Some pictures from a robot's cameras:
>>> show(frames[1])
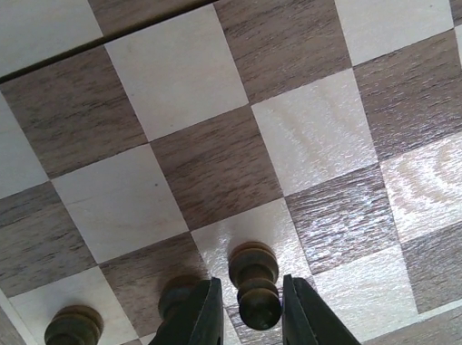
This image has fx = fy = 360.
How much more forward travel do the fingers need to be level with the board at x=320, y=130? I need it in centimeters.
Roughly 2.7 cm.

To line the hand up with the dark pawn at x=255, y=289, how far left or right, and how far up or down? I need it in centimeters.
Right by 0.0 cm, then up by 0.4 cm.

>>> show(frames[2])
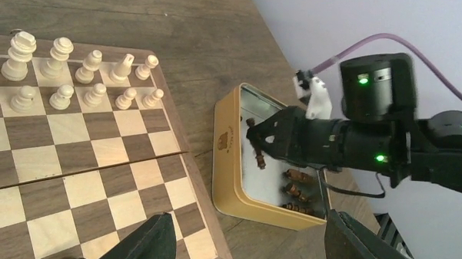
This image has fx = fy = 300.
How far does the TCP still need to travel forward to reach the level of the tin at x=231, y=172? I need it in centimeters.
Roughly 23.8 cm.

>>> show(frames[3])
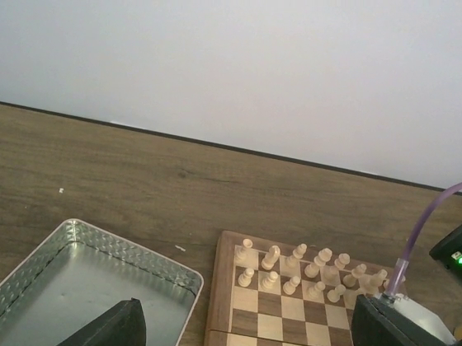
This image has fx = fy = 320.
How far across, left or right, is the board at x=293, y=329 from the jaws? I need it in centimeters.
Right by 5.3 cm.

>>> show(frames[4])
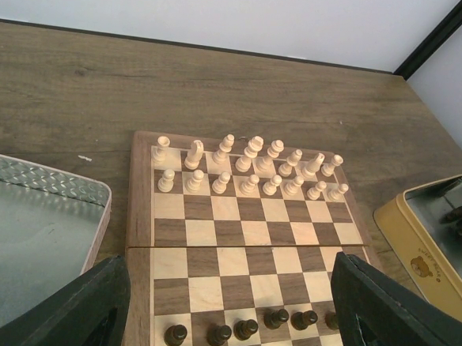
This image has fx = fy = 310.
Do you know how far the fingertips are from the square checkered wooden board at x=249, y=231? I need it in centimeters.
Roughly 24.2 cm.

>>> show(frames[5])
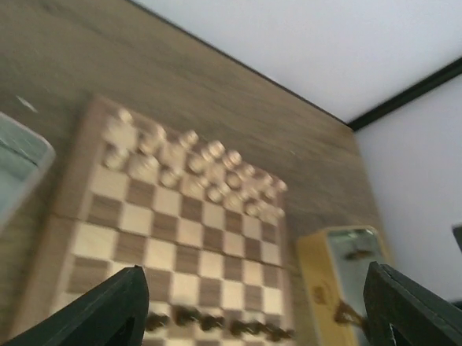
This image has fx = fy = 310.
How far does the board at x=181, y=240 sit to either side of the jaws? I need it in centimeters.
Left by 7.9 cm.

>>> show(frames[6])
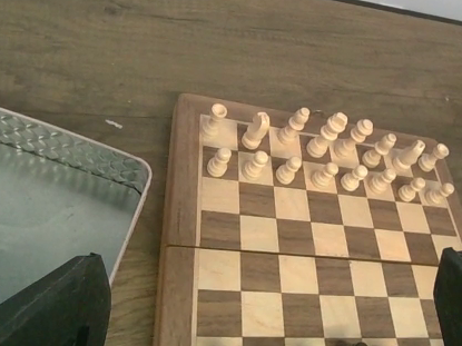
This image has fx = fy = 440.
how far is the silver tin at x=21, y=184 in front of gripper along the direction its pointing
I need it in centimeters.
Roughly 19.4 cm.

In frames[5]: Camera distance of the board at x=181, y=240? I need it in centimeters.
Roughly 32.7 cm.

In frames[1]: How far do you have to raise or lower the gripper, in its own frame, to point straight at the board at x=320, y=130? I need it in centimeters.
Up by 3.8 cm.

